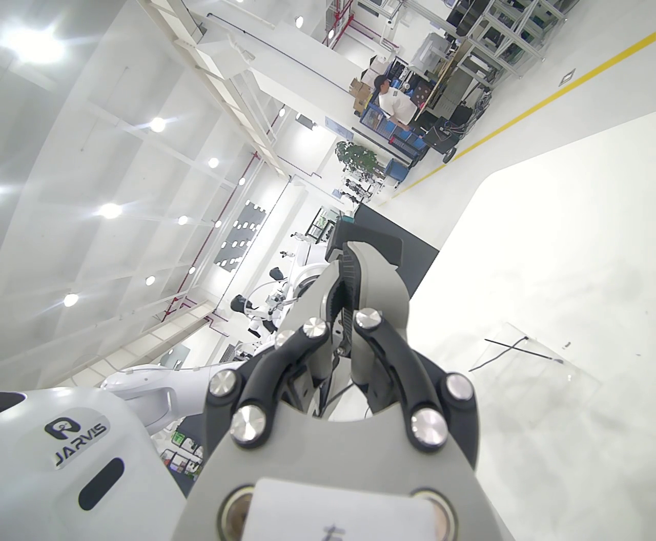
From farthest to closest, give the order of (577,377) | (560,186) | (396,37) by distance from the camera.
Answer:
1. (396,37)
2. (560,186)
3. (577,377)

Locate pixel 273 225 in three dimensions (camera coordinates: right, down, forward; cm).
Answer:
(-166.8, -80.5, 613.4)

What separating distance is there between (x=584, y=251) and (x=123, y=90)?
3993mm

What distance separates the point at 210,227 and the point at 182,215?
122.2 cm

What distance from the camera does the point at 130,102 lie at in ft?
8.565

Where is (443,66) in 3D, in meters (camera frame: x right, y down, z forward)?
(1.526, -2.878, 3.626)

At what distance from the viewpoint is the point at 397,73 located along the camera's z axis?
384.3 centimetres

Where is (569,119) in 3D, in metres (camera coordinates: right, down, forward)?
(1.522, -0.923, 1.586)

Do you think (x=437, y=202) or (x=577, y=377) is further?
(x=437, y=202)

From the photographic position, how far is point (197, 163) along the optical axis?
415.1cm

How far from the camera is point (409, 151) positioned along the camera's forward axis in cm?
442.6

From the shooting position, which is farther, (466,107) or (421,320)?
(466,107)

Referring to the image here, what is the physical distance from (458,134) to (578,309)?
4151 millimetres

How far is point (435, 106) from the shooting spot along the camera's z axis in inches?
145.81

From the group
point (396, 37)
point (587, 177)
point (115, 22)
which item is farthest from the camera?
point (396, 37)

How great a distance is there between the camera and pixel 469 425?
0.200 ft

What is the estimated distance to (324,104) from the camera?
11.993 ft

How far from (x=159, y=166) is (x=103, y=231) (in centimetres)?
124.4

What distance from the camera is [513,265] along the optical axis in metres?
0.456

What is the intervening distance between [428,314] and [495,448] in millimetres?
337

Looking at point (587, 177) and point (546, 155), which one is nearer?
point (587, 177)

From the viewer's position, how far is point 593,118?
54.08 inches

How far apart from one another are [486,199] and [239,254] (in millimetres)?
6231
